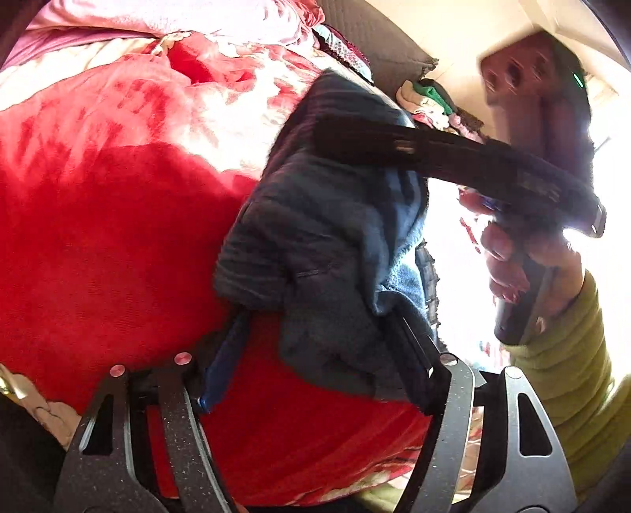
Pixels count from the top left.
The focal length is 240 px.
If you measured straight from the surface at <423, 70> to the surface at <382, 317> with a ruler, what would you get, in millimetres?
Just about 2357 mm.

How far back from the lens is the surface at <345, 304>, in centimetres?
Estimated at 9.4 cm.

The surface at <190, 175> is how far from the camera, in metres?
Maybe 0.114 m.

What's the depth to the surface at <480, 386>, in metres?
It's about 0.061 m away.

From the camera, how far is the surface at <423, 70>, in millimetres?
1538 mm from the camera.

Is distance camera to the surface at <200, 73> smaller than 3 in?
no

